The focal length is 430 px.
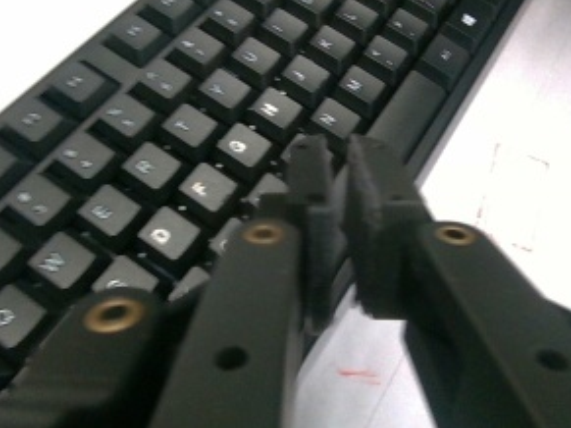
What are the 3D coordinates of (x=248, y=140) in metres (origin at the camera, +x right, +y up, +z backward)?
(-0.012, 0.025, -0.143)

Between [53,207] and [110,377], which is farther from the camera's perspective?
[53,207]

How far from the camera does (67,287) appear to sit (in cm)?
12.1

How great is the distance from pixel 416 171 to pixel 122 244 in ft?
0.329

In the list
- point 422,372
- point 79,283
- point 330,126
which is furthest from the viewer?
point 330,126

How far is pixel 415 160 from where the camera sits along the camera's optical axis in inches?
5.98

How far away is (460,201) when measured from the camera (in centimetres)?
16.2

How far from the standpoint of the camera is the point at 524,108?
7.15 inches

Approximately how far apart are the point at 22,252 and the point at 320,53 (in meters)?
0.119

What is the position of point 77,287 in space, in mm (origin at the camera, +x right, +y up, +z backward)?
(-58, -21, -123)

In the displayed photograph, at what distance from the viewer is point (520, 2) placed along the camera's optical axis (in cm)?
18.7

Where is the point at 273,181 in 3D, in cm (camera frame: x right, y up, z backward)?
(-0.4, 1.1, -13.8)

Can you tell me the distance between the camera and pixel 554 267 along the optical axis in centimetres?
15.3

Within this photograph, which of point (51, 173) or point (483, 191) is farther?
point (483, 191)

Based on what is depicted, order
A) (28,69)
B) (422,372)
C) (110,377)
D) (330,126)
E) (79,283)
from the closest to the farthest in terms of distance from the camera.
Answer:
(110,377)
(422,372)
(79,283)
(330,126)
(28,69)

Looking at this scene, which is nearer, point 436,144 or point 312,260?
point 312,260

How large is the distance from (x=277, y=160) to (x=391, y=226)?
0.259 ft

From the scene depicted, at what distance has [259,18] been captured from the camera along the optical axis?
167 millimetres

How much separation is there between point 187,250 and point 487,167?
122 millimetres

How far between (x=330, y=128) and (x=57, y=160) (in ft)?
0.289

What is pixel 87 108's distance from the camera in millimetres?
146

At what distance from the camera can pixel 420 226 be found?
0.241 feet

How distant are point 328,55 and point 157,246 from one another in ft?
0.306
